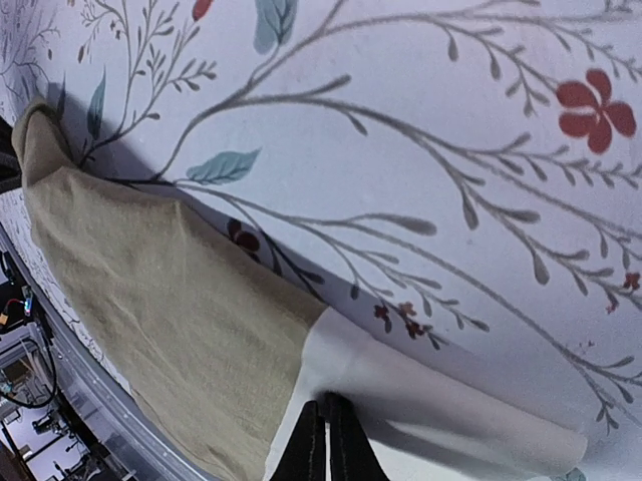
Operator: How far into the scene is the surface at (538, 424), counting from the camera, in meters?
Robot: 0.064 m.
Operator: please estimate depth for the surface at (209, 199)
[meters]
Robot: 0.092 m.
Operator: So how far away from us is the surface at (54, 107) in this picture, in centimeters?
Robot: 13.4 cm.
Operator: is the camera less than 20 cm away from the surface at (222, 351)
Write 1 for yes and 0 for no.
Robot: 1
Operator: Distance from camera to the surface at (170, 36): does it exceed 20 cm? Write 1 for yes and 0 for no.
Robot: 0
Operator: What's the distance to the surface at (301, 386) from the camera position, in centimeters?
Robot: 9.3 cm.
